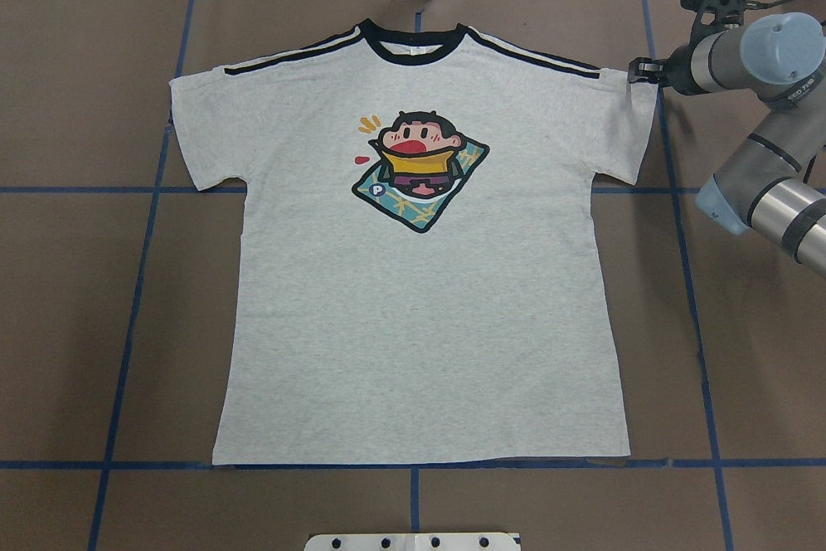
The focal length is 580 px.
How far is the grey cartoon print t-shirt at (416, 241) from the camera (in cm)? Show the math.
Real size ≈ 52.9 cm
Opposite edges: (238, 246), (595, 236)
Size in the image = √((595 - 238)² + (246 - 236)²) = 357 px
Depth = focal length · real size / size in the image = 580 · 52.9 / 357 = 85.9 cm
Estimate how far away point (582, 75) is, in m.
0.968
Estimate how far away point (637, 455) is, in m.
0.763
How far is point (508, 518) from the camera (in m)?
0.735
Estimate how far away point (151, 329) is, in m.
0.817
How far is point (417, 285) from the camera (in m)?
0.839
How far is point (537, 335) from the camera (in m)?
0.818
